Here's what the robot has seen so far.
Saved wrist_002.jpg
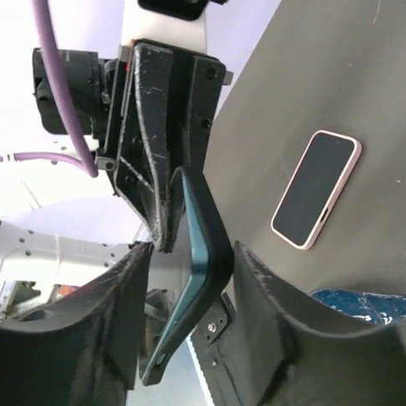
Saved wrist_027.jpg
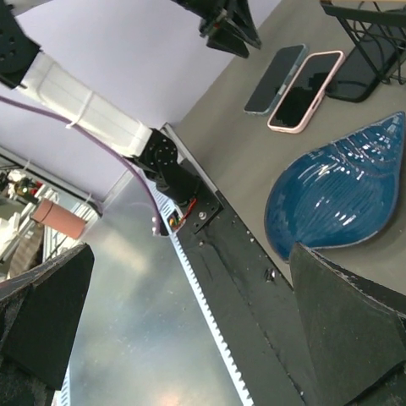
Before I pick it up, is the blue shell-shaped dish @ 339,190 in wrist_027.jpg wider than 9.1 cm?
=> Yep.
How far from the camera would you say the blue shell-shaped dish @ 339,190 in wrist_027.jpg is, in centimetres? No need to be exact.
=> Its depth is about 40 cm.
